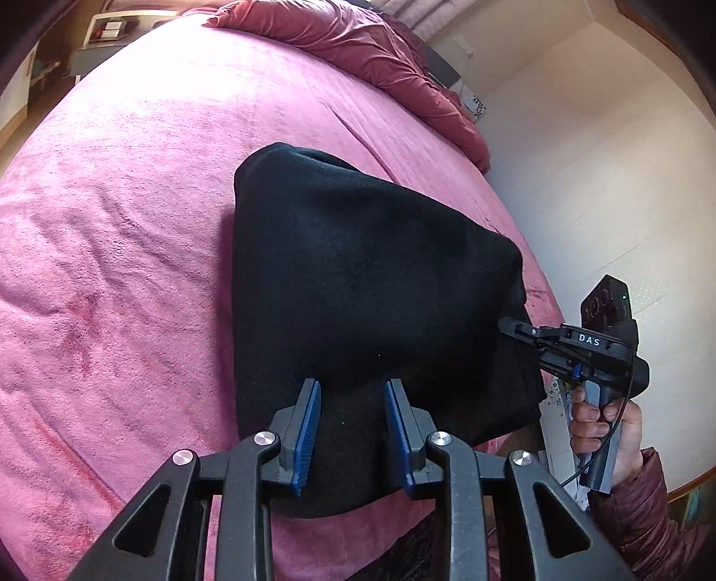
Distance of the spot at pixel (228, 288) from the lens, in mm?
185mm
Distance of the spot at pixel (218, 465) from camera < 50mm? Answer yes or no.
no
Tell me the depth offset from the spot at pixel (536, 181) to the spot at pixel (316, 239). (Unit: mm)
-1343mm
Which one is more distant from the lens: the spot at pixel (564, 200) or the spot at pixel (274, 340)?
the spot at pixel (564, 200)
